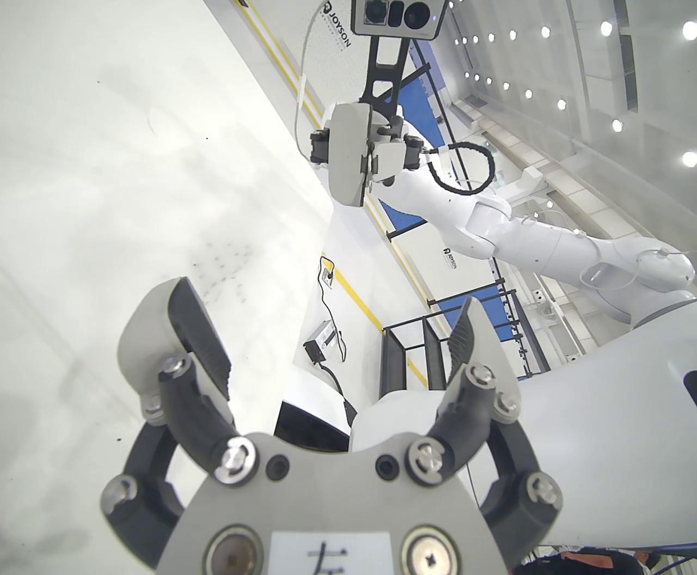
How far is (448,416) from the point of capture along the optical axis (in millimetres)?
72

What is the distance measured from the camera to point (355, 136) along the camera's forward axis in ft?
0.495

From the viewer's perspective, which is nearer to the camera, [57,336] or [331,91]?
[57,336]

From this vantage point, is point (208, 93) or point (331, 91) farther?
point (331, 91)

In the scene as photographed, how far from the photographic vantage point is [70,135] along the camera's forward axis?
19.8 centimetres

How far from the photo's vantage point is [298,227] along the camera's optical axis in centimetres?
48.2

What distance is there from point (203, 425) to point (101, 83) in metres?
0.352

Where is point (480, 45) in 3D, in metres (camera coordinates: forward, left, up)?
(5.097, -2.977, 5.127)

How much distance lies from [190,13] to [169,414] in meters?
0.612

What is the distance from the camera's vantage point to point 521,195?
5264 millimetres

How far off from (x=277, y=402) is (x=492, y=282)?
4.363 m

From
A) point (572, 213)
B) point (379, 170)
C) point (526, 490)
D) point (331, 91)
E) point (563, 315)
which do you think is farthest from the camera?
point (572, 213)

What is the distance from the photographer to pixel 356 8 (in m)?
0.173

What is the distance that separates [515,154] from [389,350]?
566.6 centimetres

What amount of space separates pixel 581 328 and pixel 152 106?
5.762 meters

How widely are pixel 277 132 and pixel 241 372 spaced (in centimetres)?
48.0

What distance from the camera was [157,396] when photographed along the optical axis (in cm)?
7.7

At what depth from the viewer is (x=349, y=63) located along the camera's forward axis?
92.51 inches

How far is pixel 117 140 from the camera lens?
233 mm

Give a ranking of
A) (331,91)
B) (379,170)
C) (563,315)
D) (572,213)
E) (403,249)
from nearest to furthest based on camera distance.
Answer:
(379,170), (331,91), (403,249), (563,315), (572,213)

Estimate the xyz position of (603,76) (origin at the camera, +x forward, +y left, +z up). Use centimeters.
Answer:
(359.8, -421.1, 337.6)

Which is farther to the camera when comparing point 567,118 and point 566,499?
point 567,118

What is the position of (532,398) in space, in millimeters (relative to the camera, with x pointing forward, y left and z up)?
(355, -274, -157)
